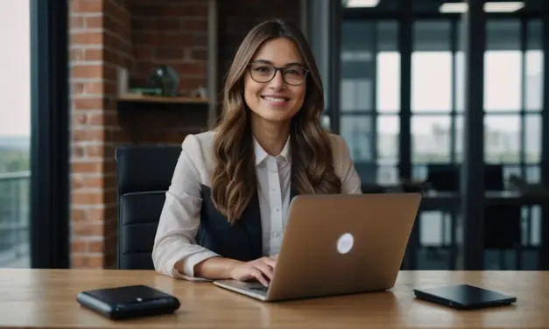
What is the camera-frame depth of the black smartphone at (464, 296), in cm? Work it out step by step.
Edge pixels: (416, 297), (515, 297)
Physical size across the view ≈ 19.7 cm
Size in pixels = 515 - 416 = 99 px
Focal length ≈ 710 px
Distance = focal length * physical size / size in pixels = 710 * 19.7 / 99 = 141.3 cm
